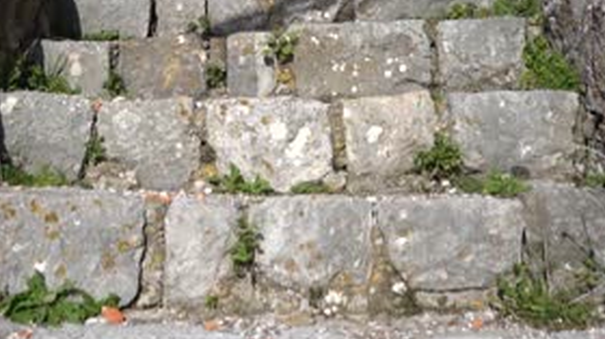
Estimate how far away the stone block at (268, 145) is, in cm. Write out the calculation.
Edge pixels: (208, 144), (332, 144)
True size ≈ 34.9 cm
Size in pixels = 332 − 208 = 124 px
Focal length ≈ 800 px
Distance = focal length × true size / size in pixels = 800 × 34.9 / 124 = 225.2 cm
